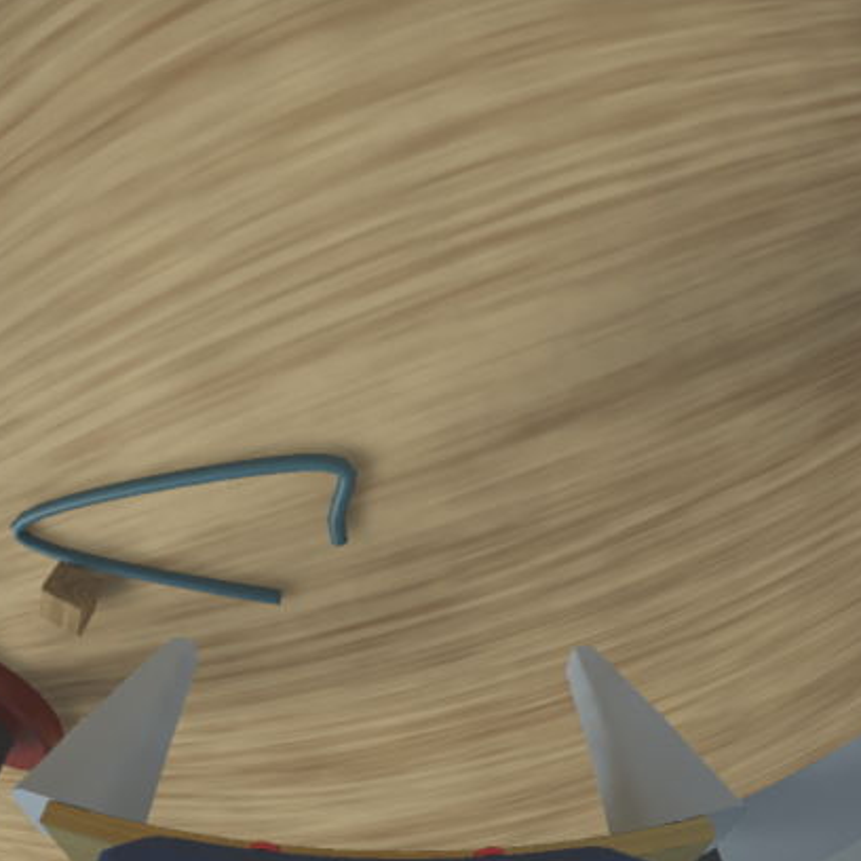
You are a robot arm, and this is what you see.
Which way, and how far, should the hand shift sideways to be centered on the block at x=68, y=598?
Answer:
0.121 meters to the left
Tell me the sideways offset of pixel x=43, y=66 relative to the end effector.
Answer:
0.107 meters to the left
I need the distance between the fingertips and pixel x=634, y=387.
Answer:
0.116 meters
